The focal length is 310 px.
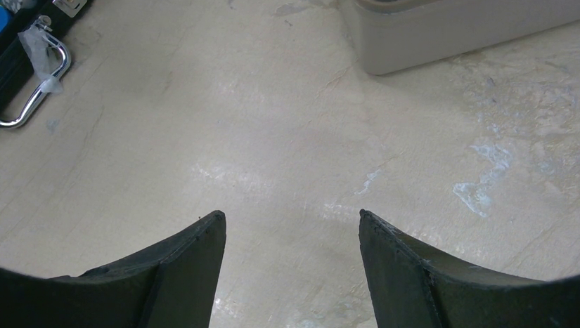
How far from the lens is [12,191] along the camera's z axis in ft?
1.05

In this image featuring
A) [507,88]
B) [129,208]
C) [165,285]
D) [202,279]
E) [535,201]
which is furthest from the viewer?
[129,208]

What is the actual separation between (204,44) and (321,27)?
120 millimetres

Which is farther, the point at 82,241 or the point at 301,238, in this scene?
the point at 82,241

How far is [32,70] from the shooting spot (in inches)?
13.54

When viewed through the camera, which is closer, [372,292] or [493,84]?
[372,292]

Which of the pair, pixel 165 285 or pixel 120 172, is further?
pixel 120 172

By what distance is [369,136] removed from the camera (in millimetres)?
265

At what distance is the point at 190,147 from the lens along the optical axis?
0.962ft

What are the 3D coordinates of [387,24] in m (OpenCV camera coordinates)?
(0.060, -0.085, 0.186)

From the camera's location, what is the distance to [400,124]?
26.2 cm

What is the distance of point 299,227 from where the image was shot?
25.9 centimetres

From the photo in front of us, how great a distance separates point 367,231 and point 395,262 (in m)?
0.04

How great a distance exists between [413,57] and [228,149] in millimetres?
178

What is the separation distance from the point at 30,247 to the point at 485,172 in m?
0.42

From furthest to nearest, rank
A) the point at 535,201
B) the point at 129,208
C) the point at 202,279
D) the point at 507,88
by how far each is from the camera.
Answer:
the point at 129,208 → the point at 507,88 → the point at 535,201 → the point at 202,279

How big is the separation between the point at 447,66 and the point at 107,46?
13.83 inches

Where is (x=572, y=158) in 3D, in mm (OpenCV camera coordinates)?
(221, -4, 232)

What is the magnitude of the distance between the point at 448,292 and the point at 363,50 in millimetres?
210

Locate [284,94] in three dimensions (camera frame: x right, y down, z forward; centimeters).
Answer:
(-0.5, -6.5, 28.8)

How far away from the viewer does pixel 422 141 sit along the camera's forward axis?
256mm

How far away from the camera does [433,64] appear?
0.27m

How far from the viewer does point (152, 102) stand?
312 millimetres
